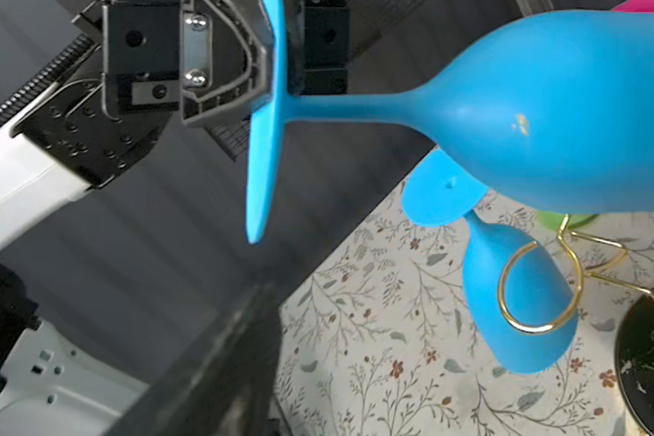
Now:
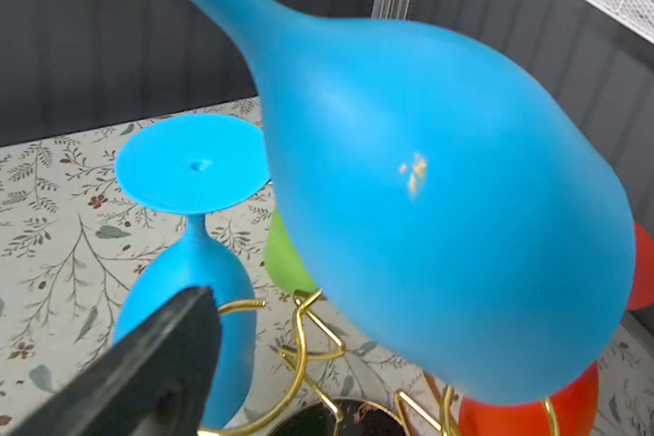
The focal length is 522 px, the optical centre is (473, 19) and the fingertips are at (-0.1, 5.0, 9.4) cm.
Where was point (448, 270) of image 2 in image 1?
[578, 161]
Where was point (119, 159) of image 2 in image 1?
[405, 209]
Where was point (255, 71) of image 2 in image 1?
[423, 131]
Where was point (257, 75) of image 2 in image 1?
[425, 132]
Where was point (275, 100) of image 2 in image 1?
[438, 143]
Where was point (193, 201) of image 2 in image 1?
[458, 210]
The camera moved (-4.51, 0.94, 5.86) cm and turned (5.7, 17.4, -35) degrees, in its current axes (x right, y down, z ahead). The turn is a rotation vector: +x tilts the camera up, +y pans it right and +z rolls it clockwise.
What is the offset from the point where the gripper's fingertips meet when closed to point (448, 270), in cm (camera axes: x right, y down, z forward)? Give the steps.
In image 1: (578, 161)
Lens distortion: small
Without the rotation = (578, 161) rotated by (-5.7, -17.4, 35) degrees = (307, 206)
Shift in x = 307 − 448 = -141 px
Pixels from centre = 307 − 473 = -166 px
Depth = (focal length × move right − pixels from centre × move ahead) / shift = (522 × (-4.51) − (-166) × 5.86) / (-141) = (-2354.22 − (-972.76)) / (-141) = -1381.46 / (-141) = 9.8 cm
Right of the camera ≈ -0.5 cm
Down from the camera ≈ 4.4 cm
Offset = (right, down, depth) − fingertips = (-0.5, 4.4, 9.8) − (-0.1, 5.0, 9.4) = (-0.4, -0.6, 0.4) cm
Between the fingers? maybe
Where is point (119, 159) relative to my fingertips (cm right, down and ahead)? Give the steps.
In image 1: (405, 209)
Lens distortion: small, but non-square pixels can throw off triangulation
Depth ≈ 26.0 cm
Right of the camera ≈ -17.6 cm
Down from the camera ≈ 6.6 cm
Offset = (right, down, depth) − fingertips = (-17.6, 6.6, 26.0) − (-0.1, 5.0, 9.4) = (-17.5, 1.6, 16.6) cm
Between the fingers? no
